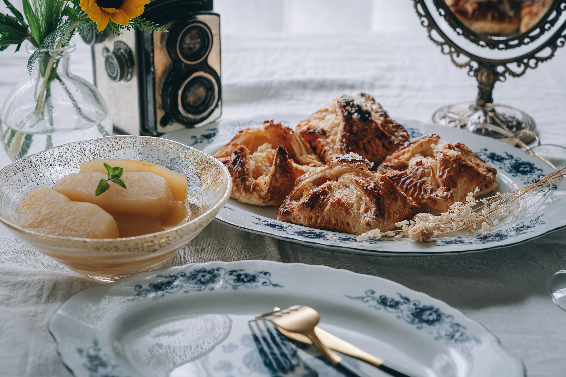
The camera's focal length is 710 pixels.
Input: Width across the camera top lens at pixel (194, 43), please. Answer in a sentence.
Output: Measured across, the camera top lens at pixel (194, 43) comes to 3.6 cm.
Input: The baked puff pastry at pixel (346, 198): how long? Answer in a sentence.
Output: The real-world length of the baked puff pastry at pixel (346, 198) comes to approximately 8.7 cm.
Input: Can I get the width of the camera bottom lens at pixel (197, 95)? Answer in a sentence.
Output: The real-world width of the camera bottom lens at pixel (197, 95) is close to 4.2 cm.
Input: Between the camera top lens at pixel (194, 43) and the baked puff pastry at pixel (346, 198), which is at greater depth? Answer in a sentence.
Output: From the camera's viewpoint, the farther of the camera top lens at pixel (194, 43) and the baked puff pastry at pixel (346, 198) is the camera top lens.
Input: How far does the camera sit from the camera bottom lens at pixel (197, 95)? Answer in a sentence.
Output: From where the picture was taken, the camera bottom lens at pixel (197, 95) is about 62.4 cm away.
